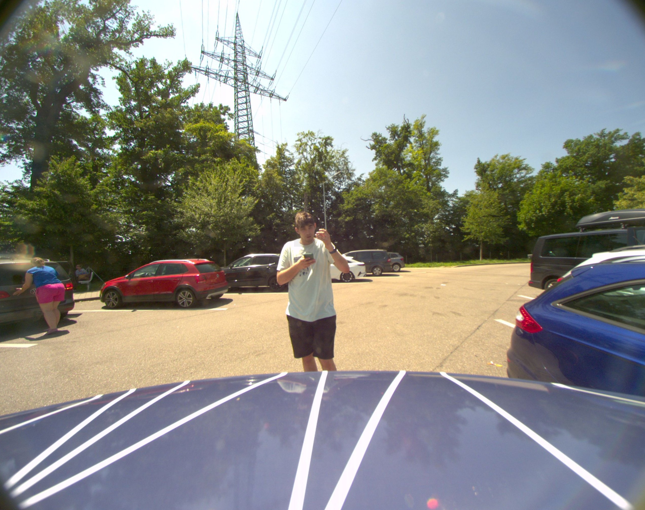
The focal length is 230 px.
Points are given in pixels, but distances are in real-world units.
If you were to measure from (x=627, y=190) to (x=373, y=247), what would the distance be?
2003cm

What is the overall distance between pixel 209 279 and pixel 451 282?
1097 cm

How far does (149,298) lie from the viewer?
6966mm

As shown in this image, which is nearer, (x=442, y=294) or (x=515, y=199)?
(x=442, y=294)

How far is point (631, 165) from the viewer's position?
1681 inches

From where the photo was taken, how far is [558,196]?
23802 mm

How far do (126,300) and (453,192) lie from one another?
43.9 metres

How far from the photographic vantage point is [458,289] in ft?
31.3

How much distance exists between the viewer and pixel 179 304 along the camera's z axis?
689cm

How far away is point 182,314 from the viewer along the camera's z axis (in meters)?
6.80

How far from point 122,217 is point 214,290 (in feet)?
72.7

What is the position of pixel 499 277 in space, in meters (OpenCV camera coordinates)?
(10.31, 1.29, 13.15)

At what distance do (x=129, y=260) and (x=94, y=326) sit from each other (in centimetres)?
1696

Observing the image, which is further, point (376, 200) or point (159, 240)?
point (376, 200)

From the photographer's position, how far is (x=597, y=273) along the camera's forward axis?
135 inches

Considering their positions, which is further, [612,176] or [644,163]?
[612,176]

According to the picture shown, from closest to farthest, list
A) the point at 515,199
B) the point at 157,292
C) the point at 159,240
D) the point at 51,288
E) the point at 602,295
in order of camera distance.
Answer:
the point at 602,295 < the point at 51,288 < the point at 157,292 < the point at 159,240 < the point at 515,199

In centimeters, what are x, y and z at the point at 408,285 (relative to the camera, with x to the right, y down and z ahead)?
(425, 149, 1121)

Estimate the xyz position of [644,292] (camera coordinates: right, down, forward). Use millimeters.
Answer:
(1841, 215, 1282)

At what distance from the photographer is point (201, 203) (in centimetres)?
1673

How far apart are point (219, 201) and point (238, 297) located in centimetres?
985

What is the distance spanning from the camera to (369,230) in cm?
2938

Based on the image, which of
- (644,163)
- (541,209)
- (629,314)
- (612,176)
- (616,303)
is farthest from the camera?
(612,176)
